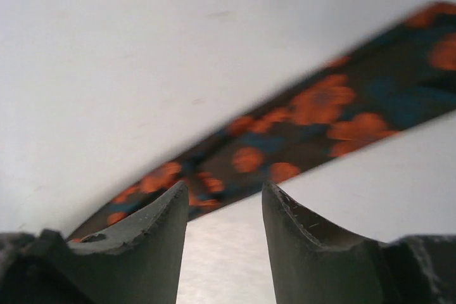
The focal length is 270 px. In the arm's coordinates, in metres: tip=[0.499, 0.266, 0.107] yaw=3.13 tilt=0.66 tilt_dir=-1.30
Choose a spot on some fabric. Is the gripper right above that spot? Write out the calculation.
Fabric: at (413, 75)
Going straight down, the gripper lands at: (247, 148)
Error right in the image ≈ 0.118 m
Error up in the image ≈ 0.057 m
Image right, in the arm's axes = (cos(yaw), sin(yaw)) = (cos(3.13), sin(3.13)) = (-1.000, 0.012)
Image up, in the arm's axes = (-sin(yaw), cos(yaw)) = (-0.012, -1.000)
Move = error right × image right + error up × image up = 0.118 × (-1.000, 0.012) + 0.057 × (-0.012, -1.000) = (-0.119, -0.056) m
Goal = tip + move = (0.499, 0.266) + (-0.119, -0.056) = (0.380, 0.210) m
Distance to move = √((-0.119)² + (-0.056)²) = 0.132 m
Lined up (within 0.02 m)? 0.132 ≥ 0.02, so no
